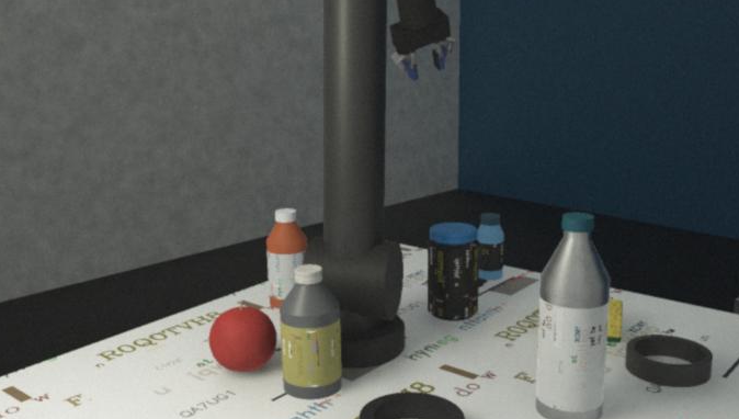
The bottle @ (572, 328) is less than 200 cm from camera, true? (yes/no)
Yes
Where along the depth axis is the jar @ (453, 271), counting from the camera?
106.7 cm
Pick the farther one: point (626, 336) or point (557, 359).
Point (626, 336)
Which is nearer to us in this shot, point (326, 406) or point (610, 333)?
Point (326, 406)
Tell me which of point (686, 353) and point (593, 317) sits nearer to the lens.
Point (593, 317)
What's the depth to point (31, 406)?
86.0 cm
